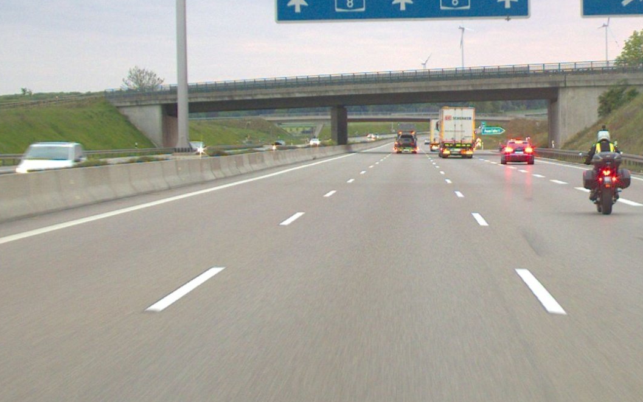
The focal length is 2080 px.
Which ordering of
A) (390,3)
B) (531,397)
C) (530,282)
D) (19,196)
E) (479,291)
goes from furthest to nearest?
1. (390,3)
2. (19,196)
3. (530,282)
4. (479,291)
5. (531,397)

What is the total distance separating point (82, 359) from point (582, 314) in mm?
5326

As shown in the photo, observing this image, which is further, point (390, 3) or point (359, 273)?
point (390, 3)

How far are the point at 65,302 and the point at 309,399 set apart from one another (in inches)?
286

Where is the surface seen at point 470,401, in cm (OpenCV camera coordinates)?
(86, 116, 1208)

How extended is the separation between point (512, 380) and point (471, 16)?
61.7m

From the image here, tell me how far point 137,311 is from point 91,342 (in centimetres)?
298

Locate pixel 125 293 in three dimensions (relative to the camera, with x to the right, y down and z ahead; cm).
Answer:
(-183, 86, 1962)

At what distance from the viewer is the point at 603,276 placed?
22697mm

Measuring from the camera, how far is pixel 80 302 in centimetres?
1899

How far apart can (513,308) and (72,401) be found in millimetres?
7039

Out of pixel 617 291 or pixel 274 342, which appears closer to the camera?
pixel 274 342

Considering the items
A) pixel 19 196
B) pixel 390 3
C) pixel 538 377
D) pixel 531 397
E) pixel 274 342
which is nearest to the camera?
pixel 531 397

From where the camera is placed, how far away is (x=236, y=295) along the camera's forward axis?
1979 cm

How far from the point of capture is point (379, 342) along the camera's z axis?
15.4 meters

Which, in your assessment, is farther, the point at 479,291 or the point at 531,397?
the point at 479,291

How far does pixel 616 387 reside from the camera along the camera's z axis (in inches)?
496

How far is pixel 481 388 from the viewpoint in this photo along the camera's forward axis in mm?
12548

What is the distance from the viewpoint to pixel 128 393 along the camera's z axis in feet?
40.7

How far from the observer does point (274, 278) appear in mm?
21966

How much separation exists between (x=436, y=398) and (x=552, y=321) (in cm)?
517

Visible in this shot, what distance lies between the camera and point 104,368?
13609 millimetres

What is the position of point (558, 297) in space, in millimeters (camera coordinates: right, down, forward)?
(2216, 902, 19466)
